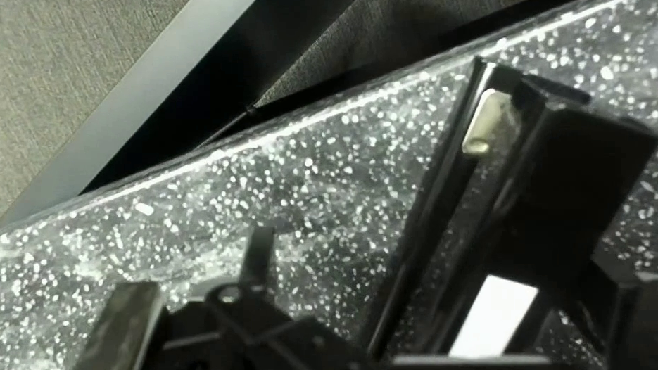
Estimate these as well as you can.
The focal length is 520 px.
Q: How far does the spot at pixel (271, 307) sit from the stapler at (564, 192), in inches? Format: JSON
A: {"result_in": 3.0}
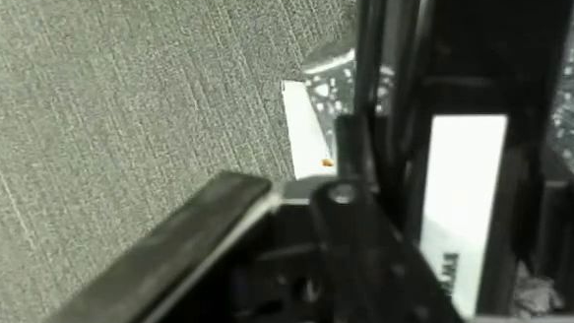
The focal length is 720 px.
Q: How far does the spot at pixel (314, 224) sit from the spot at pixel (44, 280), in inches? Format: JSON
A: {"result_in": 46.3}
